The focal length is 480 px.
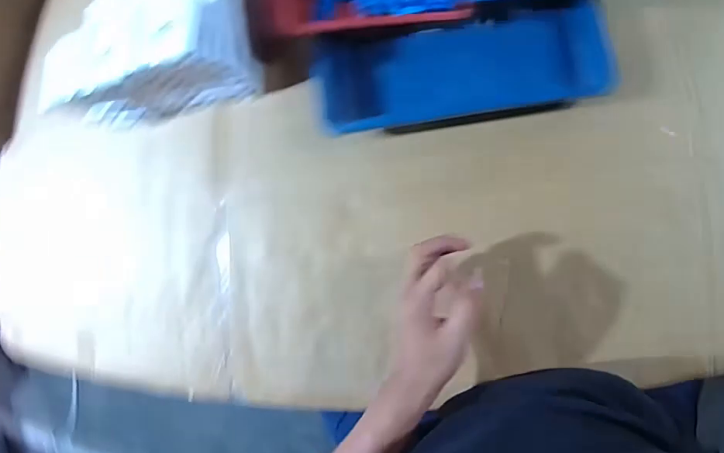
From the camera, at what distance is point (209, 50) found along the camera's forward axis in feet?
1.661

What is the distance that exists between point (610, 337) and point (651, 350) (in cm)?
5.4

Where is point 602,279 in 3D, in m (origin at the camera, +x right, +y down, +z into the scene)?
(0.270, 0.067, 0.493)

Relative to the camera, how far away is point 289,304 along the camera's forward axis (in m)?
0.597

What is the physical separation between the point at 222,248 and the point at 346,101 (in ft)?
0.835

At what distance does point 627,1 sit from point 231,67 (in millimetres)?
516

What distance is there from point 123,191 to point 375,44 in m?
0.447

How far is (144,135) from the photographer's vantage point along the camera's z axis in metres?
0.675

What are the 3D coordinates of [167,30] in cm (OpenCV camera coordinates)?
(-22.8, -21.1, 47.9)

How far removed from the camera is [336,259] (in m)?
0.585

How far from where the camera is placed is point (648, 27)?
49.9 centimetres

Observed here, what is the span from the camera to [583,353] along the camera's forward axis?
1.604 ft

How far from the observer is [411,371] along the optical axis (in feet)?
1.438

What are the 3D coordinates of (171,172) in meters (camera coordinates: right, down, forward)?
(-0.280, -0.071, 0.657)

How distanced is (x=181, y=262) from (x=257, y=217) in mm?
138

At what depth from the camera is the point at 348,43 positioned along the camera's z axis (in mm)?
575

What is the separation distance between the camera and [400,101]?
0.568 m

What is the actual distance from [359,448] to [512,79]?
446mm
